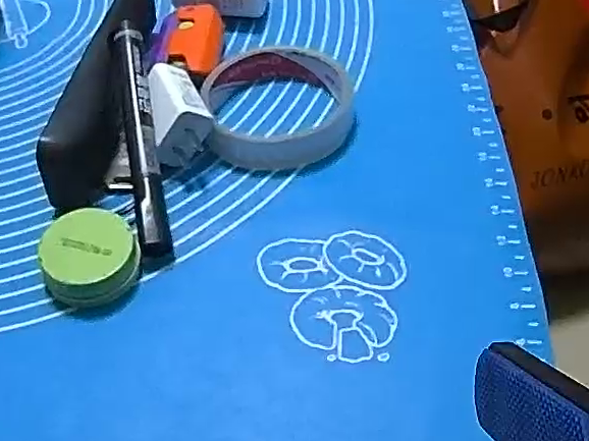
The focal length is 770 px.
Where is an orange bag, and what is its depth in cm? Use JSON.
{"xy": [572, 111], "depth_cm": 77.3}
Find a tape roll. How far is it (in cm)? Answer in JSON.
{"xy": [277, 111], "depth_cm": 44.2}
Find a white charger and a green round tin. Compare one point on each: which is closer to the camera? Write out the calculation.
White charger: pixel (177, 115), depth ≈ 39.3 cm
Green round tin: pixel (90, 255), depth ≈ 35.3 cm
Comparison: 35.3 < 39.3
Closer: green round tin
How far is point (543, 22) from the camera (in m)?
0.773
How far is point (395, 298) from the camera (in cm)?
34.7
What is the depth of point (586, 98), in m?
0.790
